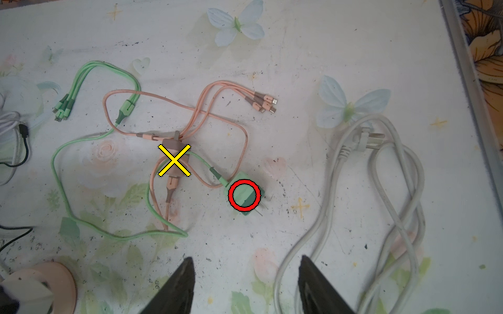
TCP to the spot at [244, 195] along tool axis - 13.1 centimeters
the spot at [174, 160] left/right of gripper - Left
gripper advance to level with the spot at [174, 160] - 15.8 centimeters
